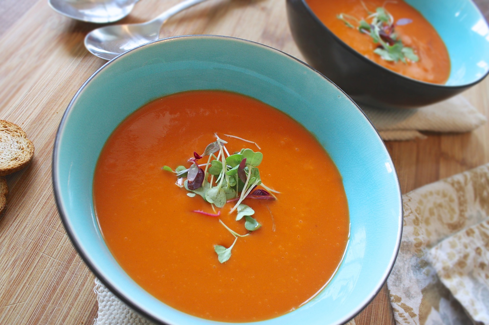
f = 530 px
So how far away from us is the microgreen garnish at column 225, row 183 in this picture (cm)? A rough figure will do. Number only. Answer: 27
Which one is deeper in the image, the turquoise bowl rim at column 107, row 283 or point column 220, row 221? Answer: point column 220, row 221
